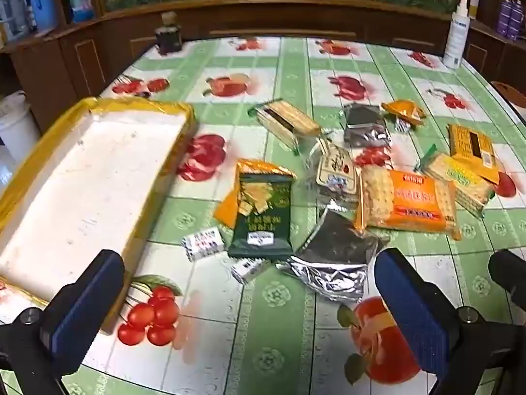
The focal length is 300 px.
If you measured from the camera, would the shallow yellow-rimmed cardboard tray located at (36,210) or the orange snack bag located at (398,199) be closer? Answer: The orange snack bag
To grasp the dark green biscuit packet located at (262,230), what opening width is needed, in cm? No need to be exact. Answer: 5cm
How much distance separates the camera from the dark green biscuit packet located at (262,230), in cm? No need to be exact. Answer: 24cm
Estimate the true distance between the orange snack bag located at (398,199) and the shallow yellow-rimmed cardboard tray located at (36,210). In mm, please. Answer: 405mm
